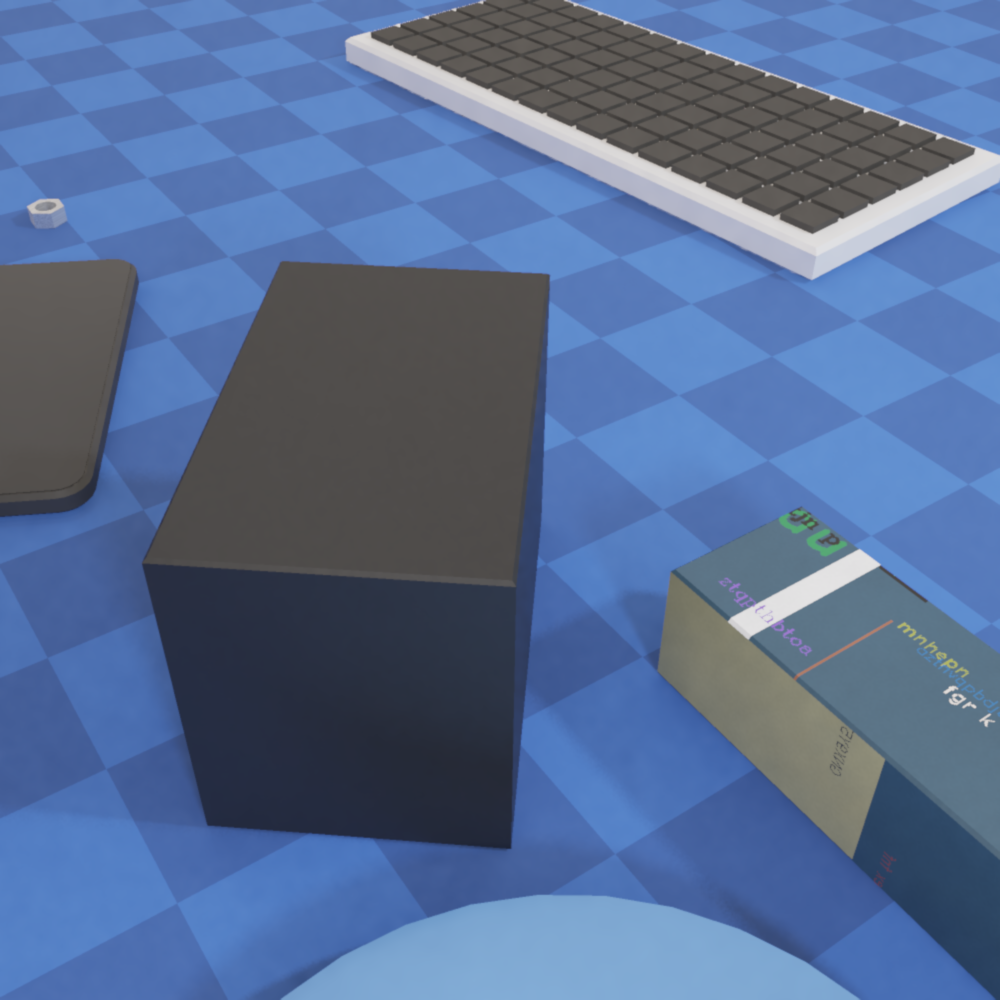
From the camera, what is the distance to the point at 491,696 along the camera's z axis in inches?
9.30

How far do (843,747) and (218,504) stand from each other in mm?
137

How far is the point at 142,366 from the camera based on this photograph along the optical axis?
1.365ft

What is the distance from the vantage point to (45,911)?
0.26 meters

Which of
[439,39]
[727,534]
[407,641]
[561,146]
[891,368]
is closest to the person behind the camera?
[407,641]

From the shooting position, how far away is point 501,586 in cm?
21.7

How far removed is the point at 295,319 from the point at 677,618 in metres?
0.12

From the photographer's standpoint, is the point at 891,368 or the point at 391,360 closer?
the point at 391,360

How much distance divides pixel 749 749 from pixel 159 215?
343mm

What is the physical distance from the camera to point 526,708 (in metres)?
0.30

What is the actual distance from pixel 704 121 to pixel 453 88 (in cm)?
12.2

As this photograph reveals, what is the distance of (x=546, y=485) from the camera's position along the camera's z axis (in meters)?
0.37

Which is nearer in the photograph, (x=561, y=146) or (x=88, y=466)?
(x=88, y=466)

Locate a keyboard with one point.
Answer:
[683,127]

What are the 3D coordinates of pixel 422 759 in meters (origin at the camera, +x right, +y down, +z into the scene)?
(-0.016, 0.054, 0.251)

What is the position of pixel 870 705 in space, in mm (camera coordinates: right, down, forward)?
(77, 43, 254)

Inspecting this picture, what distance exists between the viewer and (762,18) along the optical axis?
0.69m

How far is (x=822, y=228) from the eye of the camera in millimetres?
465
